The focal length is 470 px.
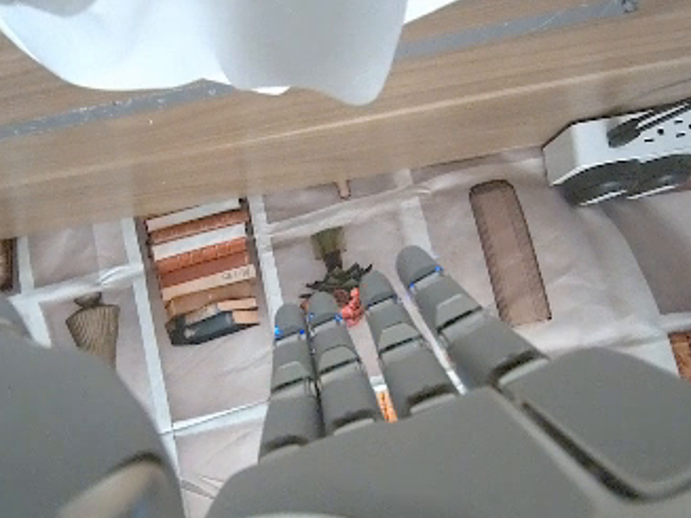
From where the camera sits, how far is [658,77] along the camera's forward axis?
0.46 meters

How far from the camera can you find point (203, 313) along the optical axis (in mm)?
565

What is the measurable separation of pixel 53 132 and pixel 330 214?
0.31 m

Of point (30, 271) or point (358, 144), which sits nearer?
point (358, 144)

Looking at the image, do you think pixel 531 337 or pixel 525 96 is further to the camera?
pixel 531 337

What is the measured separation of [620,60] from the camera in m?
0.41

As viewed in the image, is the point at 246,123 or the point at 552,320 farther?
the point at 552,320

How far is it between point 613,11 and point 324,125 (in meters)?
0.21

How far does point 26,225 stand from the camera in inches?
21.12

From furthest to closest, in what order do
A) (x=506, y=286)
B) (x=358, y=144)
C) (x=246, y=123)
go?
(x=506, y=286)
(x=358, y=144)
(x=246, y=123)

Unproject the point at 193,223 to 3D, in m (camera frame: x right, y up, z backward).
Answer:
(-0.194, 0.041, -0.578)

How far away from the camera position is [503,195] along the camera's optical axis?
57.1cm

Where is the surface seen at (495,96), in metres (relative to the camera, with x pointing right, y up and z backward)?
(0.123, 0.124, -0.431)

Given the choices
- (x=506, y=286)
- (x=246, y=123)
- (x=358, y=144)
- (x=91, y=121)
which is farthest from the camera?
(x=506, y=286)

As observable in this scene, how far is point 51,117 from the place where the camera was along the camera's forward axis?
0.32 metres

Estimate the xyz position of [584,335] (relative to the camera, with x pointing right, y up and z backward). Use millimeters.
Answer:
(248, -77, -527)

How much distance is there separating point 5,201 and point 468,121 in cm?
47.1

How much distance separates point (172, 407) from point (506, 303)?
0.41 meters

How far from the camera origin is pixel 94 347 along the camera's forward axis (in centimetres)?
56.5

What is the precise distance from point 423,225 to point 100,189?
359 mm

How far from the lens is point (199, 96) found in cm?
33.1

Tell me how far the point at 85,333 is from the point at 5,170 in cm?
24.5

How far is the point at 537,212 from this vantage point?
57.0cm
